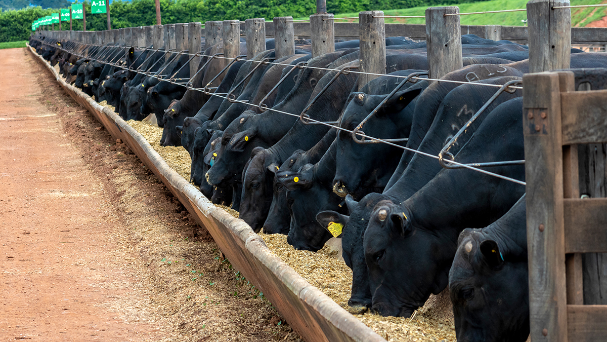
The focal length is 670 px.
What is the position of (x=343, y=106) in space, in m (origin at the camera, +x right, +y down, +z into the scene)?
(0.39, -0.63, 6.45)

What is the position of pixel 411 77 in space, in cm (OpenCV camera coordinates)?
(83, -72, 511)

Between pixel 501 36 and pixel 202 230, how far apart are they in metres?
6.86

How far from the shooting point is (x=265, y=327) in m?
4.61

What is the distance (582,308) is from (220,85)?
8.16 m

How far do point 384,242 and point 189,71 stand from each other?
31.7 feet

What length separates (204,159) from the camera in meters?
7.69

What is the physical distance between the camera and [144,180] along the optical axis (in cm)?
1011

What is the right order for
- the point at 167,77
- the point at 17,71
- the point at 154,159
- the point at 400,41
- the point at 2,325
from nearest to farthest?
the point at 2,325 < the point at 154,159 < the point at 400,41 < the point at 167,77 < the point at 17,71

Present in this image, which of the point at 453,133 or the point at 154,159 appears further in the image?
the point at 154,159

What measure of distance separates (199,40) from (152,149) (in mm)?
3983

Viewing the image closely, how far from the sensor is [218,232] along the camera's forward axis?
564cm

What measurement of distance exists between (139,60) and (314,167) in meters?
13.0

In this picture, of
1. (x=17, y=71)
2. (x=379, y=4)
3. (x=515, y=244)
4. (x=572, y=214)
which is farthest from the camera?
(x=379, y=4)

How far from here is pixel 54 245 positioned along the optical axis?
710 cm

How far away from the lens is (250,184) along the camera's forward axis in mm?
6434

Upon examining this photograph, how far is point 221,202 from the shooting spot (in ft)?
25.1

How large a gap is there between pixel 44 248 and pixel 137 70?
32.4ft

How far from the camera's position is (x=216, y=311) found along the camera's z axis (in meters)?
4.90

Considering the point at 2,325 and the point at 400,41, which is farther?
the point at 400,41

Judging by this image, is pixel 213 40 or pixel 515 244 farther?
pixel 213 40

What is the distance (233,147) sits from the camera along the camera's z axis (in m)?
7.04

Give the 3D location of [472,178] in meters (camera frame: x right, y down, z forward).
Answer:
(0.98, 0.04, 3.88)
